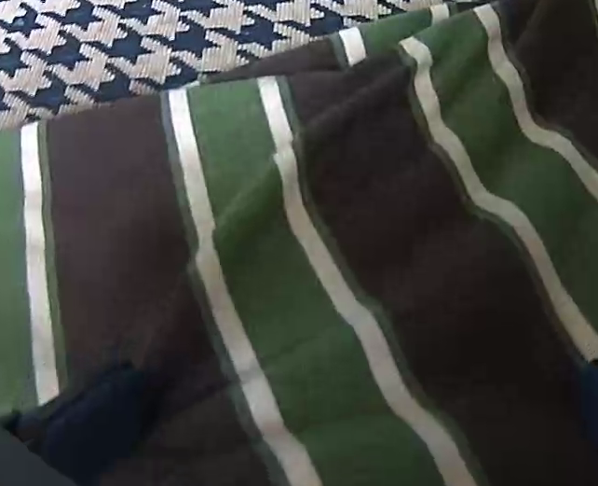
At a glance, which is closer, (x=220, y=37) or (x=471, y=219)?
(x=471, y=219)

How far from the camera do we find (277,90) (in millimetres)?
211

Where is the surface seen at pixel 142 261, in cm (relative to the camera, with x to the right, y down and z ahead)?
(-4.1, 0.5, 17.9)

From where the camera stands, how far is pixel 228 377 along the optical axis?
0.507ft

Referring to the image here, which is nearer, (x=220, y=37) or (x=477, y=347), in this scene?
(x=477, y=347)

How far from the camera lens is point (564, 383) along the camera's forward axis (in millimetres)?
143

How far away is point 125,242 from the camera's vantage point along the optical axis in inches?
7.19

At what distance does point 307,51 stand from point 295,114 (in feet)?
0.098

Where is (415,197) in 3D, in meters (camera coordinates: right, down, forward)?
(0.031, -0.012, 0.183)

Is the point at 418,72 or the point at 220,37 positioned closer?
the point at 418,72

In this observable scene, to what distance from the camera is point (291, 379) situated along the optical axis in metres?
0.152

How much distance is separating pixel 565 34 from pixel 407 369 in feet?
0.410

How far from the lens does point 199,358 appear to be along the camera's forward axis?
6.26 inches

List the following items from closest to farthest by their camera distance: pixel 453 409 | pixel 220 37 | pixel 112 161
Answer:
pixel 453 409 < pixel 112 161 < pixel 220 37

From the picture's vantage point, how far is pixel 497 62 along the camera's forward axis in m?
0.204

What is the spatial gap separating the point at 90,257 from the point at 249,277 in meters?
0.044

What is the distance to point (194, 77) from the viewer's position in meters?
0.232

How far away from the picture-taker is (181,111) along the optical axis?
0.209m

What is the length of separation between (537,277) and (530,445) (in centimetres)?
4.3

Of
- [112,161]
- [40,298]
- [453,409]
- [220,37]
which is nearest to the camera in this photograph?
[453,409]

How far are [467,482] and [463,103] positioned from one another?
11.4cm

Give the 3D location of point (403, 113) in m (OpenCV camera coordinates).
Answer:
(0.031, -0.038, 0.200)

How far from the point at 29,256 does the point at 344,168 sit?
91 mm
